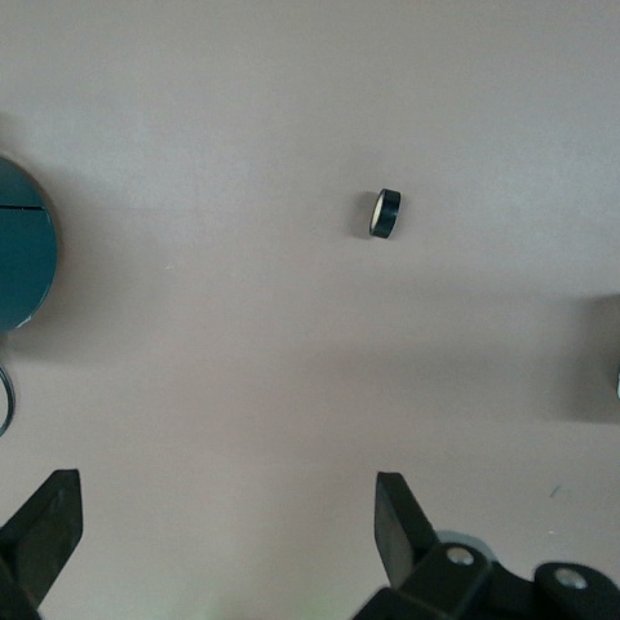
1. Tell me which way, left or right, the TCP should go for the black tape roll.
right
2. How far ahead along the tool axis is the black tape roll from the TCP, in meters? Digits only.
0.393
